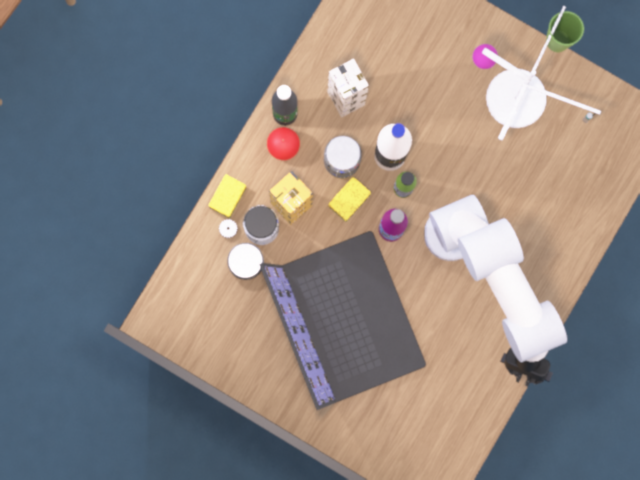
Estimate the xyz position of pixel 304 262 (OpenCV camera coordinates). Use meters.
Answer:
(-0.037, 0.053, 3.386)

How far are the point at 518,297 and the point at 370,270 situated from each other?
1.654 ft

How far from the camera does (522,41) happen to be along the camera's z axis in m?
3.47

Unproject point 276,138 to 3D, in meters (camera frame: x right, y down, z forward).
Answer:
(-0.102, -0.238, 3.363)

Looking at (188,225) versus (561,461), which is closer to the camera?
(188,225)

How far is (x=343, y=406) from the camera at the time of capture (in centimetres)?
335.8

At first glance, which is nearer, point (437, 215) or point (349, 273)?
point (437, 215)

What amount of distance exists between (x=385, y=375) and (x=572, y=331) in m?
1.08

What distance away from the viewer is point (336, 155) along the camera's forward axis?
3.33 meters

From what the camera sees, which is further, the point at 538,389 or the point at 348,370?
the point at 538,389

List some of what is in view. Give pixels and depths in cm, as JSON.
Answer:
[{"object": "jar", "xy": [261, 225], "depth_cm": 329.3}, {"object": "sponge", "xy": [227, 196], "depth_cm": 337.9}]

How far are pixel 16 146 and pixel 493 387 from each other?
1.73 meters

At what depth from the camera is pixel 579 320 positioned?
4.26 m

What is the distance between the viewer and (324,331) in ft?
11.04

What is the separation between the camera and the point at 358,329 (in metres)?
3.37

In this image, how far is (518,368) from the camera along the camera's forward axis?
3172mm

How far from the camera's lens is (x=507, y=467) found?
13.782ft

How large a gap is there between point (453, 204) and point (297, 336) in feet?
1.50
